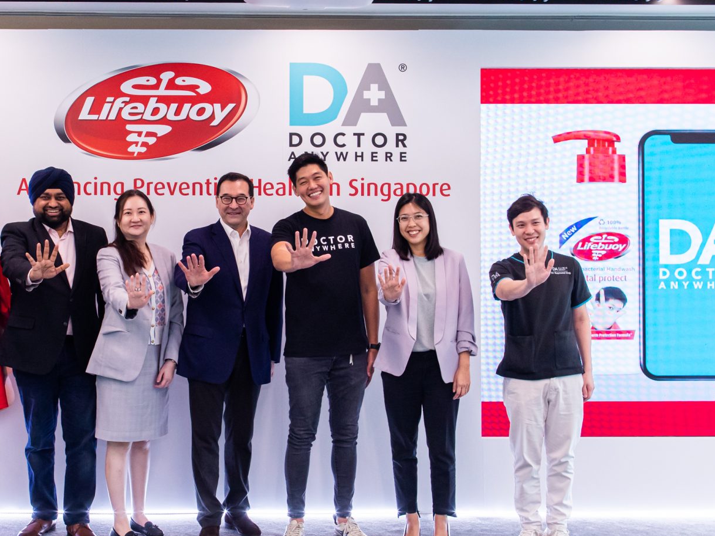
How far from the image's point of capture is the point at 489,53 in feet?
16.2

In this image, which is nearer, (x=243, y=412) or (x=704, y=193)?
(x=243, y=412)

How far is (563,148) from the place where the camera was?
196 inches

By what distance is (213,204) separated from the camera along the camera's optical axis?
4.70 m

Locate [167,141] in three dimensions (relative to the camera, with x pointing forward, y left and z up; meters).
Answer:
(4.66, 1.09, 0.73)

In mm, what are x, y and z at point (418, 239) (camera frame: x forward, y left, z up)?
(4217, -294, 143)

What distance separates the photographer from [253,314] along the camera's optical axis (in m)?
4.08

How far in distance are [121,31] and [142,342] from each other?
1.90 meters

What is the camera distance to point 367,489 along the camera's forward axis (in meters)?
4.82

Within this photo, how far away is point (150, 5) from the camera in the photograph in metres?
4.70

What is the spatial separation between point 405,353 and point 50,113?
2.42 m

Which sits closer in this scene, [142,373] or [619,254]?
[142,373]

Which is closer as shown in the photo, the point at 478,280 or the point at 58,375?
the point at 58,375

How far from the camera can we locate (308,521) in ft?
15.2

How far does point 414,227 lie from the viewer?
419cm

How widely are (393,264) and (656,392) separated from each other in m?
1.90

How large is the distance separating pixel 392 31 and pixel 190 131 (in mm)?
1307

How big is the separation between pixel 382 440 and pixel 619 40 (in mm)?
2716

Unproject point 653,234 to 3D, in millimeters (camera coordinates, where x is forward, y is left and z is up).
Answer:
(5076, -1694, 200)

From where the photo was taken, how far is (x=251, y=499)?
4.73 meters

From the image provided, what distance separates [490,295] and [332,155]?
1.22m
